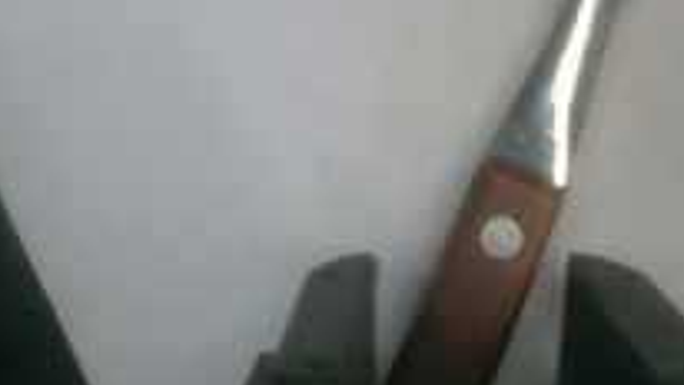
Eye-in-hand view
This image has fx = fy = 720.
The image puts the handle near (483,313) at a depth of 101 millimeters.
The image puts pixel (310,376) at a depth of 70 millimeters.
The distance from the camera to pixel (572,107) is 113 millimeters.
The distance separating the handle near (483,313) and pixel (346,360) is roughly 35 millimeters.
